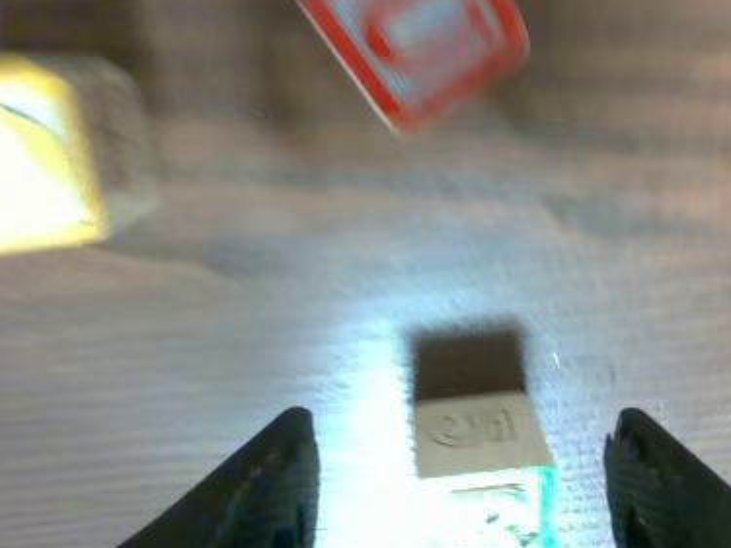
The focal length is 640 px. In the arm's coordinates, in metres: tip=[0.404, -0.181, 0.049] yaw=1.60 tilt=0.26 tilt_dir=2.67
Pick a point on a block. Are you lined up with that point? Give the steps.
Block: at (484, 455)
Spot straight below the gripper: (422, 305)
Error right in the image ≈ 0.011 m
Error up in the image ≈ -0.026 m
Image right, in the arm's axes = (cos(yaw), sin(yaw)) = (cos(1.60), sin(1.60)) = (-0.029, 1.000)
Image up, in the arm's axes = (-sin(yaw), cos(yaw)) = (-1.000, -0.029)
Move = error right × image right + error up × image up = 0.011 × (-0.029, 1.000) + (-0.026) × (-1.000, -0.029) = (0.026, 0.012) m
New position = tip + move = (0.404, -0.181) + (0.026, 0.012) = (0.430, -0.169) m
Distance to move = √(0.026² + 0.012²) = 0.029 m
Lined up (within 0.02 m)? 0.029 ≥ 0.02, so no
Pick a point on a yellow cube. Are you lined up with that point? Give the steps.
Yellow cube: at (4, 133)
Spot straight below the gripper: (422, 305)
Error right in the image ≈ -0.072 m
Error up in the image ≈ 0.045 m
Image right, in the arm's axes = (cos(yaw), sin(yaw)) = (cos(1.60), sin(1.60)) = (-0.029, 1.000)
Image up, in the arm's axes = (-sin(yaw), cos(yaw)) = (-1.000, -0.029)
Move = error right × image right + error up × image up = -0.072 × (-0.029, 1.000) + 0.045 × (-1.000, -0.029) = (-0.043, -0.073) m
New position = tip + move = (0.404, -0.181) + (-0.043, -0.073) = (0.361, -0.254) m
Distance to move = √((-0.043)² + (-0.073)²) = 0.085 m
Lined up (within 0.02 m)? 0.085 ≥ 0.02, so no
